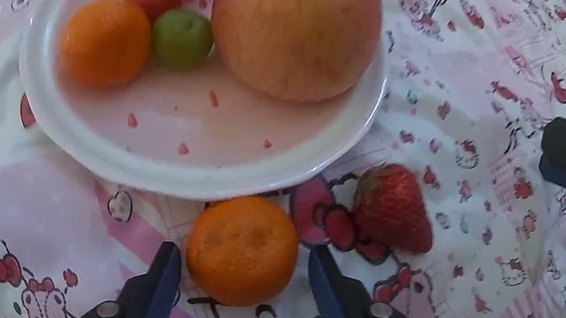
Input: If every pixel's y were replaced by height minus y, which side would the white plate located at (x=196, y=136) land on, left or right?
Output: left
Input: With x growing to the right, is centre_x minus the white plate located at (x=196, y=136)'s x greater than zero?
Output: yes
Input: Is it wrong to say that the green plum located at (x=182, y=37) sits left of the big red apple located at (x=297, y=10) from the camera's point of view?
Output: no
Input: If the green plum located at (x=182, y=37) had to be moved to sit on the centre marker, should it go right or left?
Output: right
